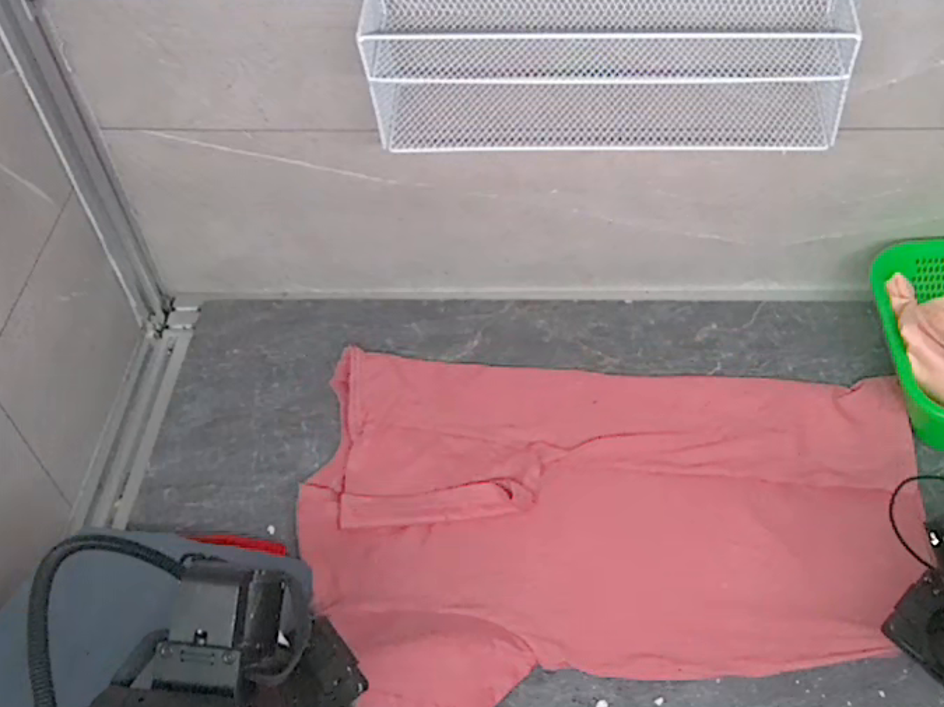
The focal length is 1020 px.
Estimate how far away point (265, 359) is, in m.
1.174
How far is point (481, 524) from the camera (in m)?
1.035
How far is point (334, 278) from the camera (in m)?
1.251
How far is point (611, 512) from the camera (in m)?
1.038
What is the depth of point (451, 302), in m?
1.230
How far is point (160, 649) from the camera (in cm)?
58.5
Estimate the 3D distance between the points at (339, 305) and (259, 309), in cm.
9.4
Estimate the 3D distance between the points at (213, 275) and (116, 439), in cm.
22.9
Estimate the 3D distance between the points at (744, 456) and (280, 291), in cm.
60.9
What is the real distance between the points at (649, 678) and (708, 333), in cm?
43.8
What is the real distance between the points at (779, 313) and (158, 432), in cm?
71.9
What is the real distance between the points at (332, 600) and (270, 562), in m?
0.357
